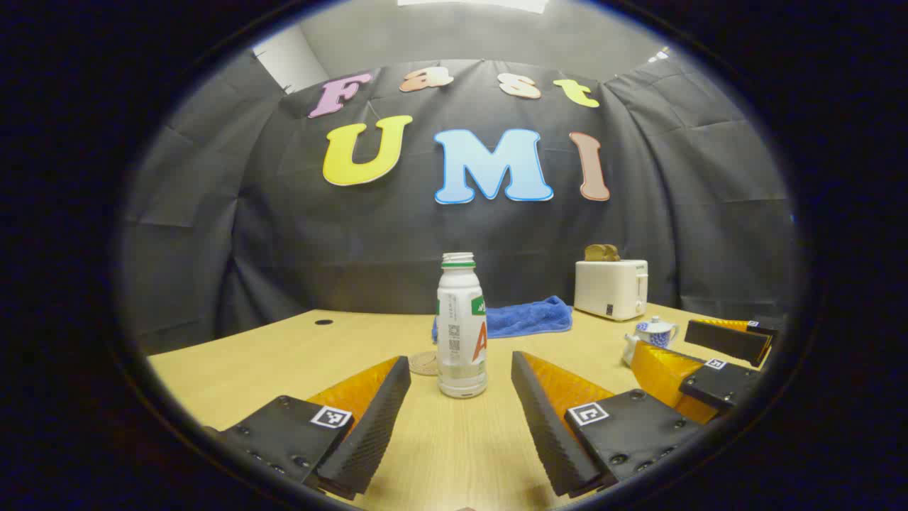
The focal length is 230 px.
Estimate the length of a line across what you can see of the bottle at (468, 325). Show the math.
True size ~ 5.5 cm
Opposite edges: (437, 325), (486, 325)
Size in pixels = 486 - 437 = 49 px
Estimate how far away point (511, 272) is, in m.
0.670
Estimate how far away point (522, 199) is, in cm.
67.0
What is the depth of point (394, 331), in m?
0.527
